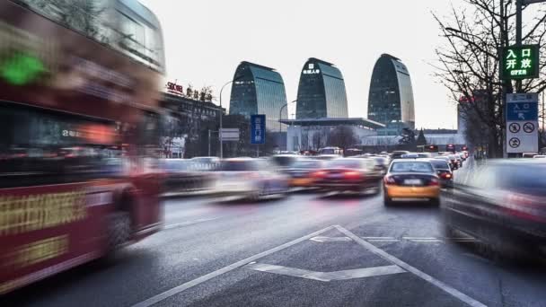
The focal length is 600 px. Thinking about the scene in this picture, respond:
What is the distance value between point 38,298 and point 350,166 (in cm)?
1798

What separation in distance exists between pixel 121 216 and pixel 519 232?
17.9ft

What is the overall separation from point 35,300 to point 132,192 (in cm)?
299

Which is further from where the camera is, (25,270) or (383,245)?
(383,245)

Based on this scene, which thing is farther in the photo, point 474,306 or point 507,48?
point 507,48

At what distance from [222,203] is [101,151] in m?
12.6

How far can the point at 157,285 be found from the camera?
6961 millimetres

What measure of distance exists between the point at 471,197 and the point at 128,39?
19.4ft

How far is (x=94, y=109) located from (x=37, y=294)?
2.43 metres

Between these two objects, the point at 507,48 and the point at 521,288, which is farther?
the point at 507,48

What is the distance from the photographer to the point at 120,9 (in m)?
8.45

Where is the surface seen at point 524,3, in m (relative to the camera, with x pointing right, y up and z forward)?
(7.21, 4.31, 17.06)

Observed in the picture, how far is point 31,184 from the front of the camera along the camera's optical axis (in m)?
6.20

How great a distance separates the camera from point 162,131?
1059 cm

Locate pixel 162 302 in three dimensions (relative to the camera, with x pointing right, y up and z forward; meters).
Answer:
(-1.13, -1.52, 6.07)

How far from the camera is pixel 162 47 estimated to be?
1053 centimetres

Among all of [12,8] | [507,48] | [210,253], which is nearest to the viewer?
[12,8]

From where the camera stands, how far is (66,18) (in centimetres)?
688

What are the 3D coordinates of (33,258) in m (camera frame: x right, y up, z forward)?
(-2.50, -1.10, 6.23)

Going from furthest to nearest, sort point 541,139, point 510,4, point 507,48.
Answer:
point 541,139 → point 510,4 → point 507,48

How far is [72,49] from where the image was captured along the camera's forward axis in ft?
23.2

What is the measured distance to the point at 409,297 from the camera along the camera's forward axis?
6328 mm

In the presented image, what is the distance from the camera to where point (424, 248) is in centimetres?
989
